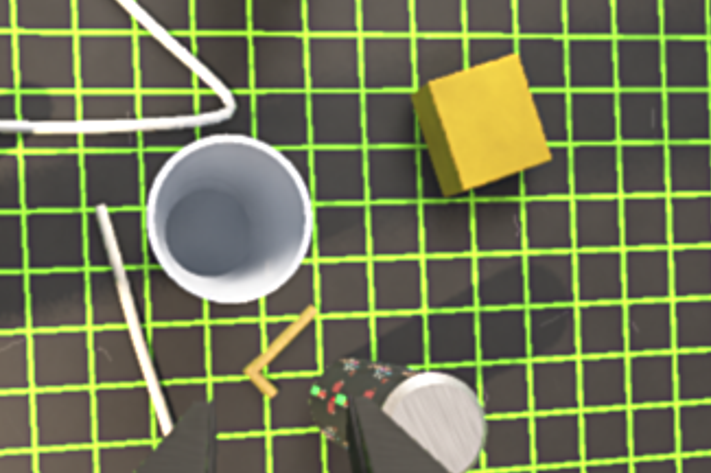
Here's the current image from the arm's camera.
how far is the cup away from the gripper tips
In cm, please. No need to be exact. 35 cm.
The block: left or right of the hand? Right.
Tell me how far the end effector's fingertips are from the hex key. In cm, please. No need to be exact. 35 cm.
